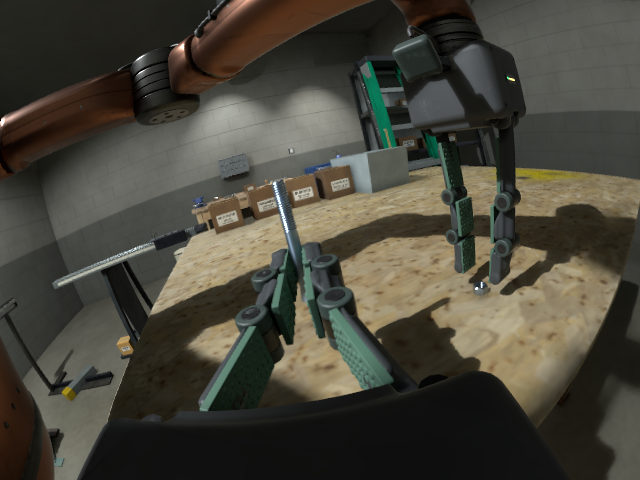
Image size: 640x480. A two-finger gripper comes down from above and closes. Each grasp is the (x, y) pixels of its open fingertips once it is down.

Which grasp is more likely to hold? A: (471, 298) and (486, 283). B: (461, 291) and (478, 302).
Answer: A

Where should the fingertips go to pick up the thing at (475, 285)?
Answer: [[462, 290], [497, 291]]

